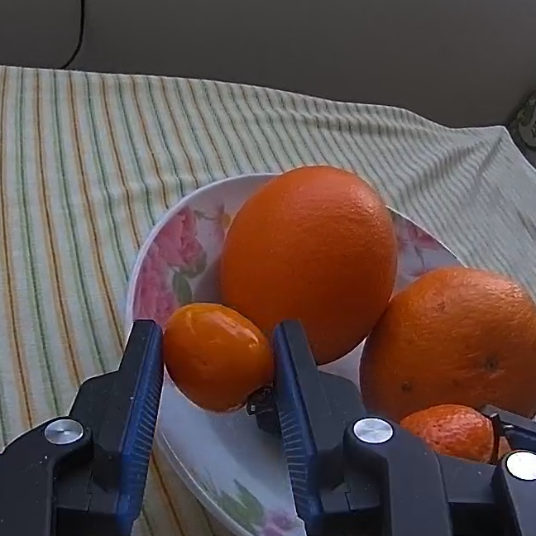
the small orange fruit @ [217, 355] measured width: 0.023 meters
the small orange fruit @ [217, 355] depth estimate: 0.108 meters
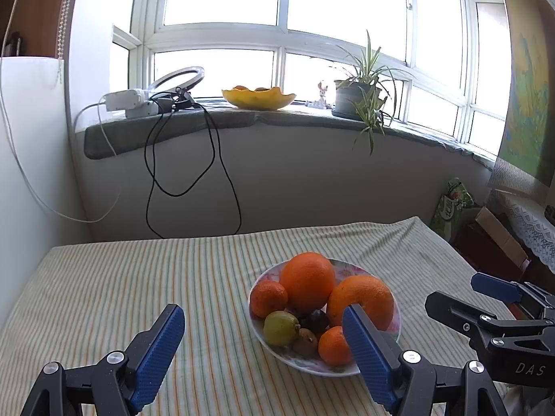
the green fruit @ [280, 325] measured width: 0.033 meters
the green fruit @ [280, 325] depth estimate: 0.213 meters
